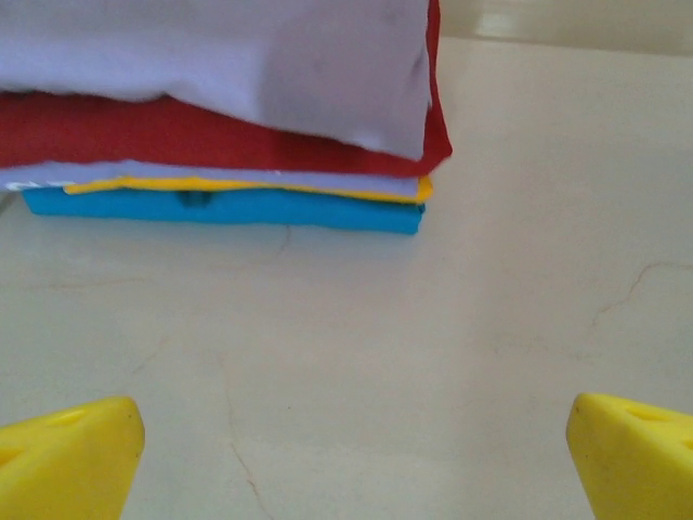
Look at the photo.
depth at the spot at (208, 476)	17.6 cm
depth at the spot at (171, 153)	19.8 cm
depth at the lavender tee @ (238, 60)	17.4 cm
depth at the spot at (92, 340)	21.3 cm
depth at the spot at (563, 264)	25.3 cm
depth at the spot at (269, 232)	26.2 cm
